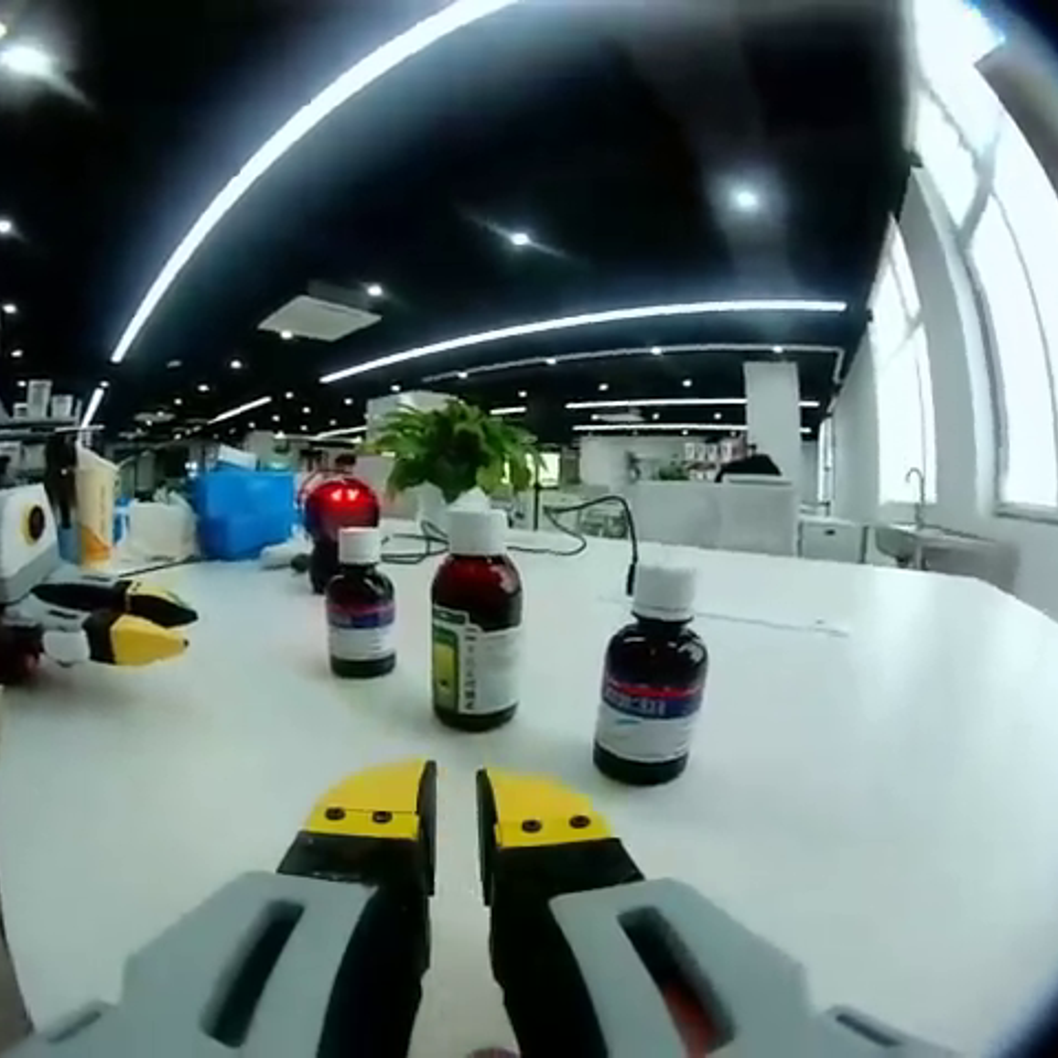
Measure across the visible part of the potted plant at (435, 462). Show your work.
Real size ≈ 28.9 cm
Endpoints: (389, 486), (511, 425)
Size in pixels = √((511 − 389)² + (486 − 425)²) = 136 px
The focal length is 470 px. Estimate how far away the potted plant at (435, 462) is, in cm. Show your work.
Depth = focal length × real size ÷ size in pixels = 470 × 28.9 ÷ 136 = 99.9 cm
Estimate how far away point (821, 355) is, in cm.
377.8
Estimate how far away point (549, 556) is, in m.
0.827
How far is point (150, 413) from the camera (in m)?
5.153
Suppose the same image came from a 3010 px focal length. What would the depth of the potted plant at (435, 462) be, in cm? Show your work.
Depth = focal length × real size ÷ size in pixels = 3010 × 28.9 ÷ 136 = 639.6 cm
